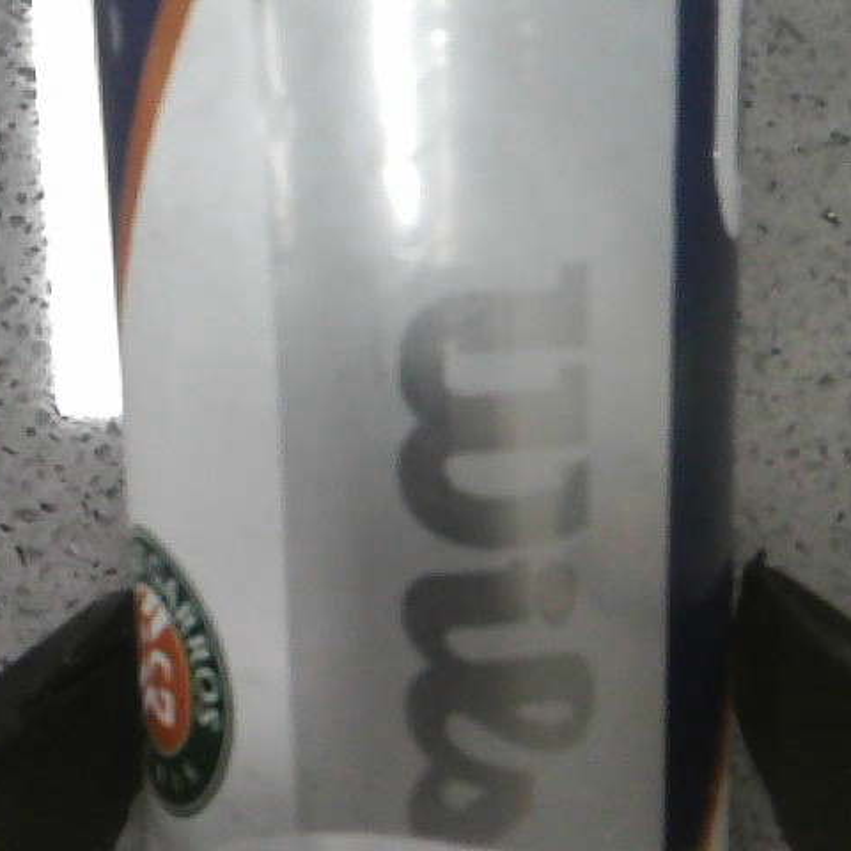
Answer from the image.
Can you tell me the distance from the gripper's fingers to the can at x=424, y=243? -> 6.2 centimeters.
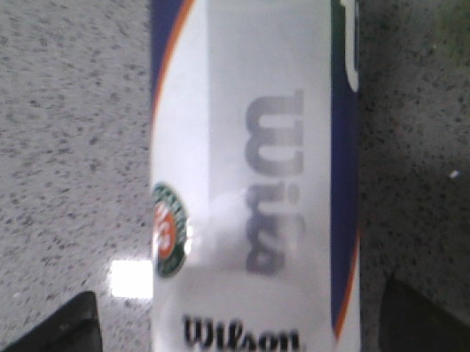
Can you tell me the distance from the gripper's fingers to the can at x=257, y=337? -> 1.2 centimeters.
